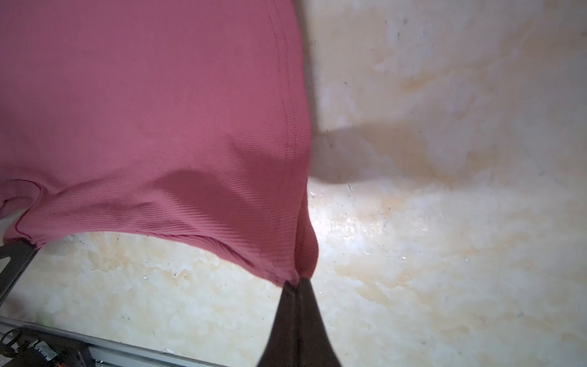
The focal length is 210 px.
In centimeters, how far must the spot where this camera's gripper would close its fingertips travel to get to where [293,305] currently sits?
1.9

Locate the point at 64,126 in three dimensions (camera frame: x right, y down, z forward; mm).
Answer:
(-224, -47, 198)

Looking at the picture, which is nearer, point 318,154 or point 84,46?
point 318,154

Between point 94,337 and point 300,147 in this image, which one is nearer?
point 300,147

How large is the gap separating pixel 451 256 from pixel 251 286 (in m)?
0.166

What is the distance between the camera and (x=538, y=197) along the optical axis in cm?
11.8

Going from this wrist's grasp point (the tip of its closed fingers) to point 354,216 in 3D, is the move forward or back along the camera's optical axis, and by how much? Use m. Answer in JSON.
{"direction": "forward", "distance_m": 0.057}

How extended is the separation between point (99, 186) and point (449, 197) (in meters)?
0.299

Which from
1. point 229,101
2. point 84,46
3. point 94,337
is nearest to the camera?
point 229,101

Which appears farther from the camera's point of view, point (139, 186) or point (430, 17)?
point (139, 186)

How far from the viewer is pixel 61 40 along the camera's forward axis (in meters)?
0.173

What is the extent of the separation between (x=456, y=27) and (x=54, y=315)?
59.6cm

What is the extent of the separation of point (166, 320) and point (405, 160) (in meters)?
0.311

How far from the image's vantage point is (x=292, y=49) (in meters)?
0.129

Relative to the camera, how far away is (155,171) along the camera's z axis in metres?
0.175

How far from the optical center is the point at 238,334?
0.719 ft

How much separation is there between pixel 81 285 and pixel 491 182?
1.537ft

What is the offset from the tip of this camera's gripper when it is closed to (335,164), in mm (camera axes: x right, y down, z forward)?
(28, -60, 52)

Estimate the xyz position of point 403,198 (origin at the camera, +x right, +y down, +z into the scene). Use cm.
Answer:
(7.1, 1.2, 13.9)

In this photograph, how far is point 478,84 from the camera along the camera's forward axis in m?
0.113

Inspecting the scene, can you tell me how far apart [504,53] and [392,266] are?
5.35 inches

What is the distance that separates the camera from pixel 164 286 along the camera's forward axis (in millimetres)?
235

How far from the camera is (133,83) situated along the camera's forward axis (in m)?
0.162

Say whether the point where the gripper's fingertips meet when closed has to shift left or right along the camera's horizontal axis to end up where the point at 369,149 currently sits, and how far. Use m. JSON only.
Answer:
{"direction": "right", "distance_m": 0.049}

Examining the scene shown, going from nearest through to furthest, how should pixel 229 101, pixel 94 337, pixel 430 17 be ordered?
pixel 430 17, pixel 229 101, pixel 94 337

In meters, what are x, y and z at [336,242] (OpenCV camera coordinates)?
(0.031, 0.046, 0.160)

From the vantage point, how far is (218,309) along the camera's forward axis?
0.717 feet
